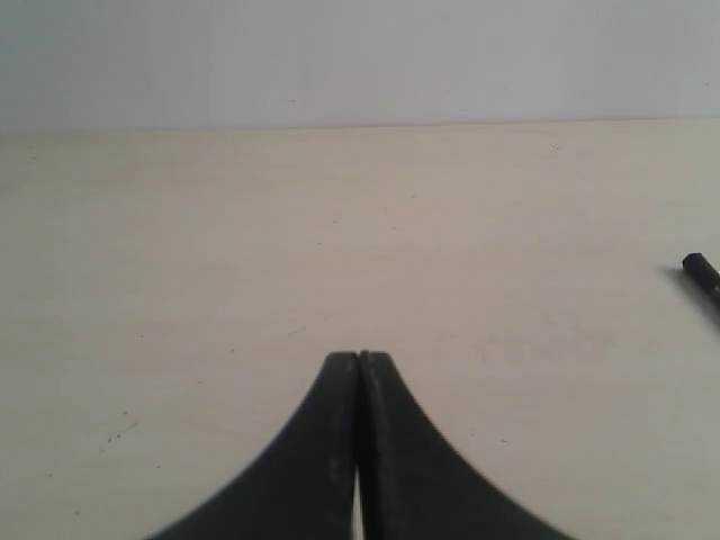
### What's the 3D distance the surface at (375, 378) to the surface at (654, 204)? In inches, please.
19.7

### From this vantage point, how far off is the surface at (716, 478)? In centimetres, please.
28.9

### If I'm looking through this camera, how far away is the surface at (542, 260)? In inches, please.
17.6

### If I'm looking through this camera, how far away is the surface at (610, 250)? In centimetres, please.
45.7

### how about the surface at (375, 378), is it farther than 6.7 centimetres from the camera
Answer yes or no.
yes

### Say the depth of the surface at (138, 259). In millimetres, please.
449

